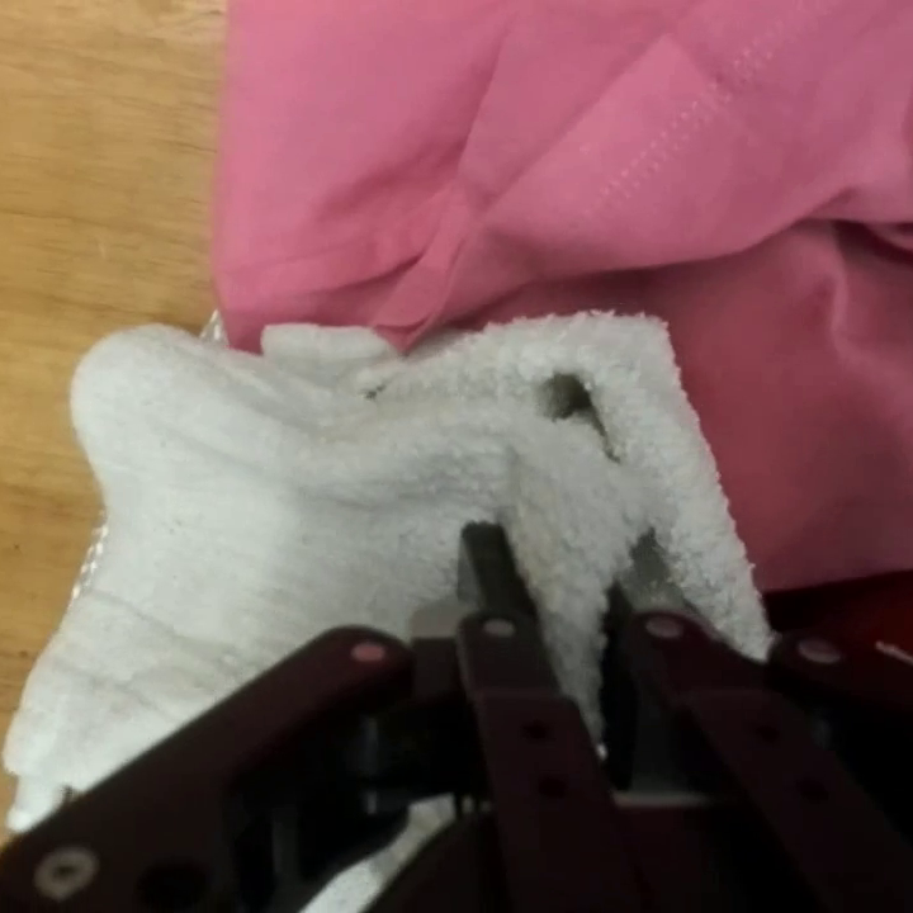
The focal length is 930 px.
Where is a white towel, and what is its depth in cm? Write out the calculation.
Location: (302, 464)
Edge pixels: (94, 576), (713, 463)
Size in pixels = sqrt((713 - 94)^2 + (576 - 463)^2) = 629 px
True size: about 11.9 cm
Depth = focal length * true size / size in pixels = 930 * 11.9 / 629 = 17.6 cm
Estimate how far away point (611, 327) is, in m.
0.16
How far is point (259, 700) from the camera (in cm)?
11.0
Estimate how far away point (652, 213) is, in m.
0.17
